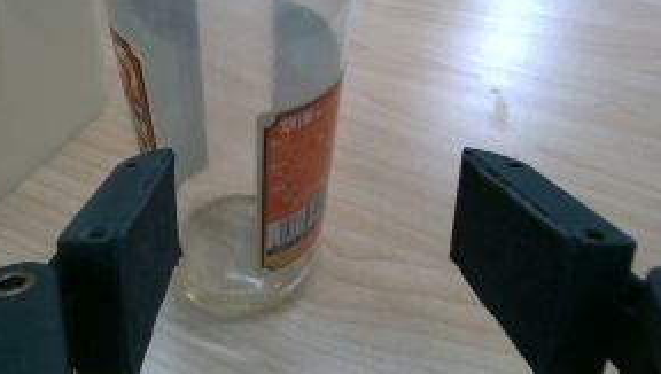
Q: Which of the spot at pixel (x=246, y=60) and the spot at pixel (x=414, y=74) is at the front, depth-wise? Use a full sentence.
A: Between the spot at pixel (x=246, y=60) and the spot at pixel (x=414, y=74), the one that comes first in depth is the spot at pixel (x=246, y=60).
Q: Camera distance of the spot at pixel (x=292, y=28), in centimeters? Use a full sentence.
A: From the viewpoint of this photo, the spot at pixel (x=292, y=28) is 10.5 cm away.
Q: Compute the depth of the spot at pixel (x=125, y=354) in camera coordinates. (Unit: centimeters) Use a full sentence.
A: In camera coordinates, the spot at pixel (x=125, y=354) has a depth of 7.1 cm.
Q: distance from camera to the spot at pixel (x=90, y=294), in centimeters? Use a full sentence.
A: The camera is separated from the spot at pixel (x=90, y=294) by 6.8 cm.
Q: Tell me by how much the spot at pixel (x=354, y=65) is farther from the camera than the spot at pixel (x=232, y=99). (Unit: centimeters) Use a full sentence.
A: Seen from the camera, the spot at pixel (x=354, y=65) lies further off than the spot at pixel (x=232, y=99) by about 19.3 cm.
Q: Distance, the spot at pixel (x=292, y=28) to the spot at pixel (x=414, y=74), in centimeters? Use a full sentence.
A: A straight line from the spot at pixel (x=292, y=28) to the spot at pixel (x=414, y=74) would be 21.0 cm long.
